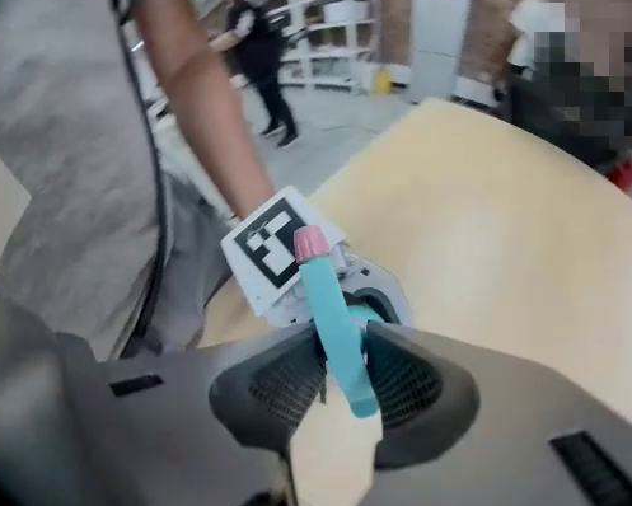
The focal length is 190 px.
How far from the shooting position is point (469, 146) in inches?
14.25

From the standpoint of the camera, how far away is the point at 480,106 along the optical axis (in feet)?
5.070

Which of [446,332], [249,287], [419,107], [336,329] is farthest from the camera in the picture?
[419,107]

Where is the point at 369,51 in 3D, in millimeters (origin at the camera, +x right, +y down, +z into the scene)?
(635, -2819, 1793)

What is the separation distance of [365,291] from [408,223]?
0.220m

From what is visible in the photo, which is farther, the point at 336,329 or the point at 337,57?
the point at 337,57

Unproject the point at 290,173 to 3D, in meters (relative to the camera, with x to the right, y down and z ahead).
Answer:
(-0.258, -0.751, 1.759)

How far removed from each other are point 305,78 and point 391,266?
155.92 inches

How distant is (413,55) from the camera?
129.0 centimetres

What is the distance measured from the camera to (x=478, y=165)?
0.331m

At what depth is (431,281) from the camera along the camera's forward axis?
0.268 meters

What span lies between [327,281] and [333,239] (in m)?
0.060

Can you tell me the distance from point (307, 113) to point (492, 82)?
2.505 metres

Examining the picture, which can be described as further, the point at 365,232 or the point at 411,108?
the point at 411,108

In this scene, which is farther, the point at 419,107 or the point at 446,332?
the point at 419,107

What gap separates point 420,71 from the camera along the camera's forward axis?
141.2cm

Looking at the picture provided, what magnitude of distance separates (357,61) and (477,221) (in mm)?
3100

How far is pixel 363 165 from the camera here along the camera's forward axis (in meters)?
0.416

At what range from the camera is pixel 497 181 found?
300mm

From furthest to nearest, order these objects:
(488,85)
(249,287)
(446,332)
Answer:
(488,85), (446,332), (249,287)

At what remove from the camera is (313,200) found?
400mm

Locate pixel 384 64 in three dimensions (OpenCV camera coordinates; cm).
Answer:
(93.5, -285.4, 199.1)

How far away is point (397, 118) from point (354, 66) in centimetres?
108.8
